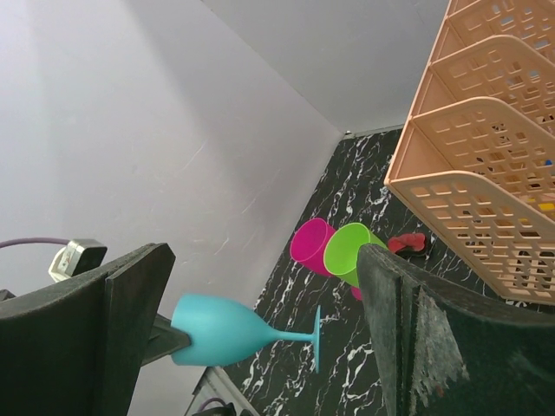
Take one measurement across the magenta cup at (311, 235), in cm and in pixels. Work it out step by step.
Actual size ≈ 8.8 cm
Edges: (310, 269), (313, 218)
Size in the image = √((313 − 310)² + (269 − 218)²) = 51 px
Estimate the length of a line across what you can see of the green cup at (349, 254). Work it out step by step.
Actual size ≈ 8.0 cm
Edges: (335, 274), (368, 229)
Size in the image = √((368 − 335)² + (274 − 229)²) = 56 px
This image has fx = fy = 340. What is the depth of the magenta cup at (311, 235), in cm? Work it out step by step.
Depth = focal length × actual size / size in the image = 340 × 8.8 / 51 = 58.7 cm
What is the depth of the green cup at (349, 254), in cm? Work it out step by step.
Depth = focal length × actual size / size in the image = 340 × 8.0 / 56 = 48.6 cm
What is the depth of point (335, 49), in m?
0.751
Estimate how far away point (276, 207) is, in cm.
94.3
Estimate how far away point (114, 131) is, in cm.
72.7
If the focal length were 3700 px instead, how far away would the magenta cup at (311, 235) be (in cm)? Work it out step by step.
Depth = focal length × actual size / size in the image = 3700 × 8.8 / 51 = 638.4 cm
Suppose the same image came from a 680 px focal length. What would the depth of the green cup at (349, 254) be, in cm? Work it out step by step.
Depth = focal length × actual size / size in the image = 680 × 8.0 / 56 = 97.1 cm
